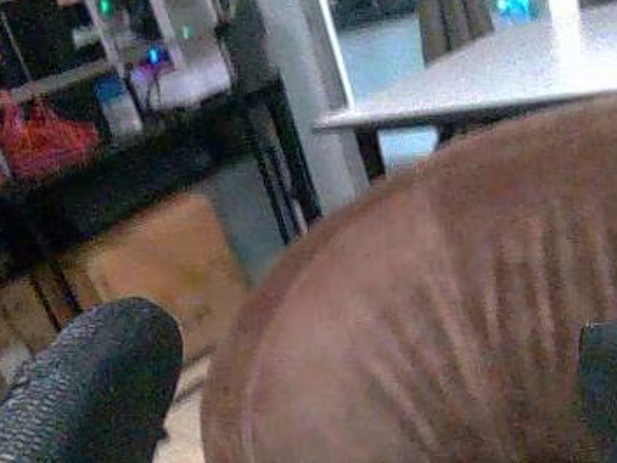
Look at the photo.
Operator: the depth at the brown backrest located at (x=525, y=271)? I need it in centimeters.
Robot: It's 75.3 cm away.
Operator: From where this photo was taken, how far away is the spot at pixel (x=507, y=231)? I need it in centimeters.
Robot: 76.6 cm.
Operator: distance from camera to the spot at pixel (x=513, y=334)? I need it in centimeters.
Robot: Somewhere near 75.8 cm.
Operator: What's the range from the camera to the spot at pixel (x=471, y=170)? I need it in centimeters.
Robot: It's about 80.8 cm away.
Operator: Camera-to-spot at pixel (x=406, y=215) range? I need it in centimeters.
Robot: Roughly 81.0 cm from the viewpoint.
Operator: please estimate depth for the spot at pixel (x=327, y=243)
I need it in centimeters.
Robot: 81.2 cm from the camera.
